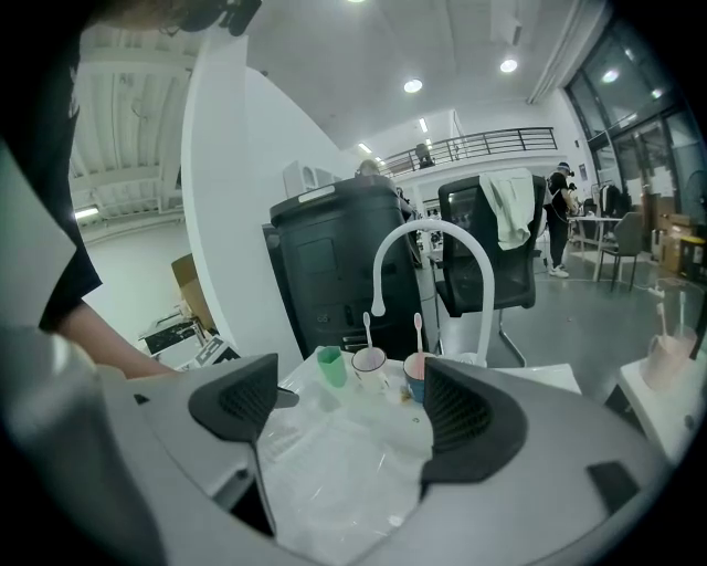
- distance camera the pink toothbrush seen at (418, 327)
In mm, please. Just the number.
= 331
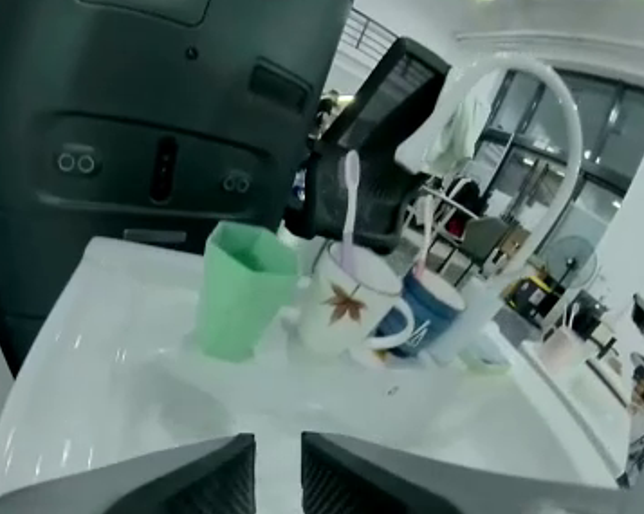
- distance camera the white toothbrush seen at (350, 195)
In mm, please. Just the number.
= 260
